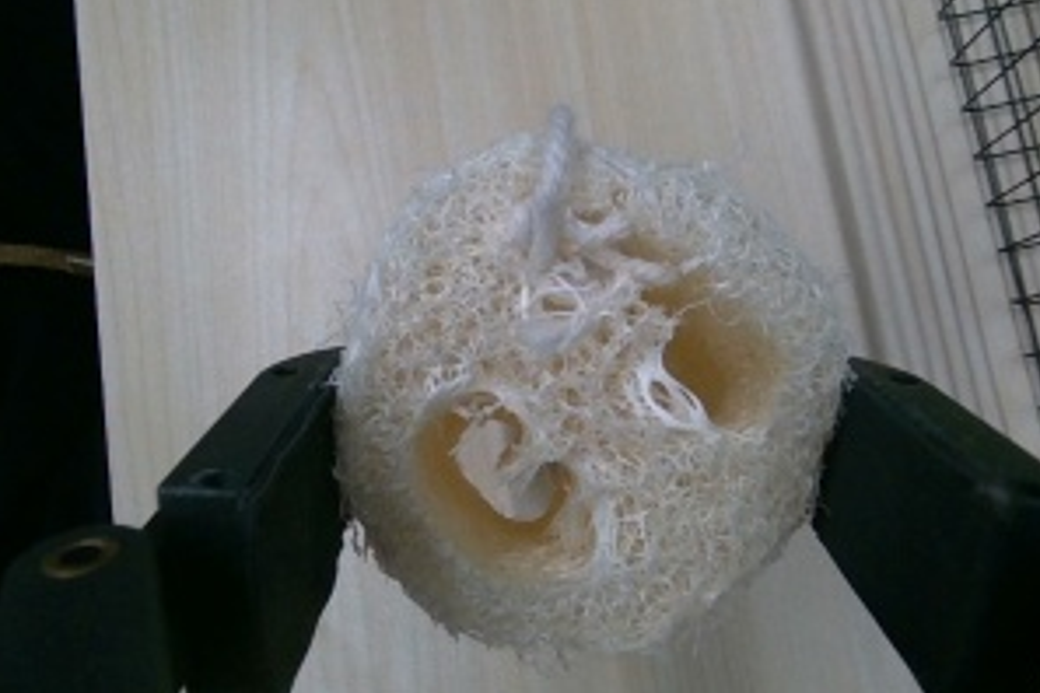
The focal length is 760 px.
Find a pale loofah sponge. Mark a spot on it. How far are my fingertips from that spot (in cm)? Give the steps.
Where the fingertips would meet: at (566, 387), depth ≈ 11.2 cm
Pale loofah sponge: at (593, 369), depth ≈ 7.3 cm
Forward = object depth - fingertip depth = 7.3 - 11.2 = -3.9 cm
Right of the fingertips ≈ -0.1 cm
Down from the fingertips ≈ -0.4 cm
Straight-line distance = √(forward² + right² + down²) = √((-3.9)² + (-0.1)² + (-0.4)²) = 3.9 cm
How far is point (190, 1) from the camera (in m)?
0.229
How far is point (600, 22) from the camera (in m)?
0.214
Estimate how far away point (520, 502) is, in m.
0.078
